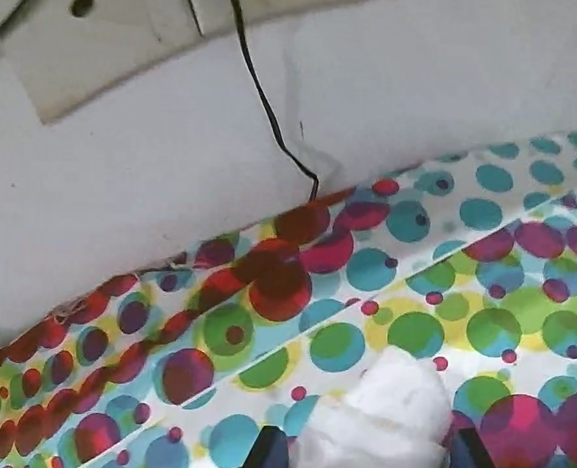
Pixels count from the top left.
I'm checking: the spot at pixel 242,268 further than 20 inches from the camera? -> No
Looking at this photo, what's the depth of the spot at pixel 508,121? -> The camera is 9.2 inches from the spot at pixel 508,121.
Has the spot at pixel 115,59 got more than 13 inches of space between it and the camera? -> No
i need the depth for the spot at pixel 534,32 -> Depth: 7.7 inches.
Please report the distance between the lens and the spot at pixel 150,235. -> About 8.9 inches.
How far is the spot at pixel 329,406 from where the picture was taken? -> Roughly 4.5 inches from the viewpoint.
